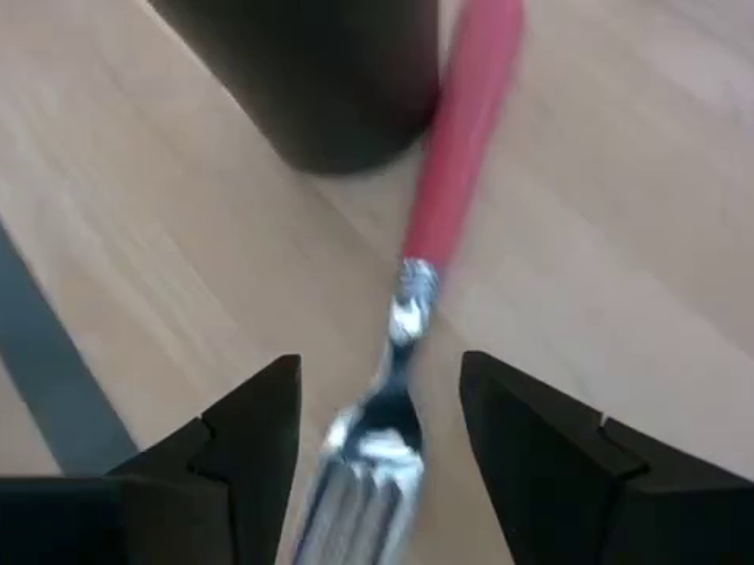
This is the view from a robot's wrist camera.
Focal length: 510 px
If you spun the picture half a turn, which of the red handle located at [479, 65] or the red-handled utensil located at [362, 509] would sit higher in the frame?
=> the red-handled utensil
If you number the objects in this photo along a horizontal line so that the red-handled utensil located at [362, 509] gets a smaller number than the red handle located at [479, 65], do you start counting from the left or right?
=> left
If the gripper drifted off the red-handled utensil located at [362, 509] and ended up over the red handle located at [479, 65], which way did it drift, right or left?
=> right
